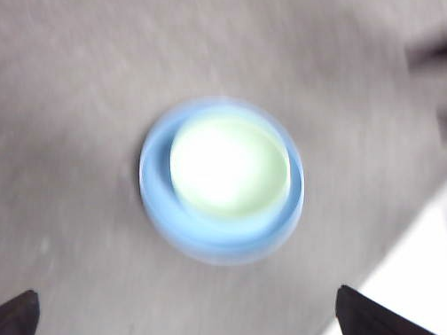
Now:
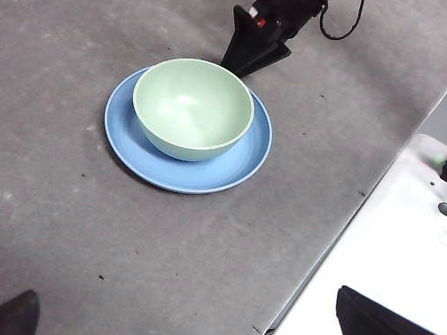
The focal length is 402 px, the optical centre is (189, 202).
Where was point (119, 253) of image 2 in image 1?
[148, 314]
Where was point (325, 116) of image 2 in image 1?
[359, 164]
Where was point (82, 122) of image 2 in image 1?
[115, 166]
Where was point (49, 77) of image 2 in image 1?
[82, 109]
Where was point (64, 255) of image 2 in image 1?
[98, 315]
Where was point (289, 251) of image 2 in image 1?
[305, 317]
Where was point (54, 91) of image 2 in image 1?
[88, 127]
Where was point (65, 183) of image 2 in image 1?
[99, 237]
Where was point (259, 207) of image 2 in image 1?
[281, 269]
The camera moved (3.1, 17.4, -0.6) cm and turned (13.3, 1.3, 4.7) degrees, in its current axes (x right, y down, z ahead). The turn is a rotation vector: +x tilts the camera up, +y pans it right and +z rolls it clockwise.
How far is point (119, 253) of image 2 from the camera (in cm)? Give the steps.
Match in image 1: (148, 314)
Lens distortion: small
Corrected for the turn = (148, 314) rotated by (-13.3, -1.3, -4.7) degrees = (149, 428)
Parallax in y = 428 - 253 = 175 px
Pixels from centre = 428 - 202 = 226 px
Depth = (focal length · move down - pixels from centre · move ahead) / parallax = (402 · 17.4 - 226 · (-0.6)) / 175 = (6994.8 - (-135.6)) / 175 = 7130.4 / 175 = 40.7 cm
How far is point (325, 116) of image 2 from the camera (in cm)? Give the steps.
Match in image 1: (359, 164)
Lens distortion: small
Corrected for the turn = (359, 164) rotated by (-13.3, -1.3, -4.7) degrees = (349, 244)
Parallax in y = 244 - 116 = 128 px
Pixels from centre = 244 - 202 = 42 px
Depth = (focal length · move down - pixels from centre · move ahead) / parallax = (402 · 17.4 - 42 · (-0.6)) / 128 = (6994.8 - (-25.2)) / 128 = 7020 / 128 = 54.8 cm
